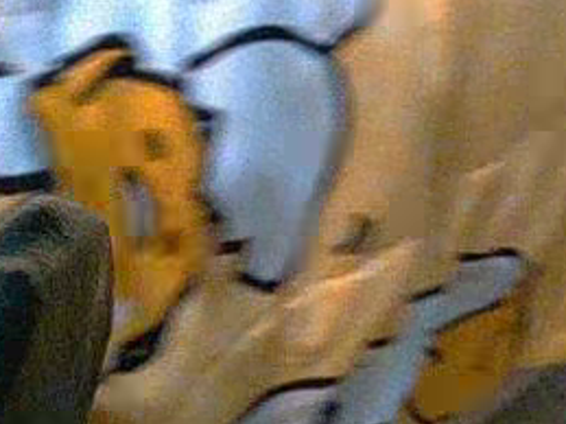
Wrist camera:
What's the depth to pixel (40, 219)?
3.8 inches
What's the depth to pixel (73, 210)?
4.0 inches
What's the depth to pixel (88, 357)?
3.9 inches
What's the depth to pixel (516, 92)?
19.5 inches
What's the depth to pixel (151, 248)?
14.4 inches
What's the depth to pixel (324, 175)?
16.7 inches
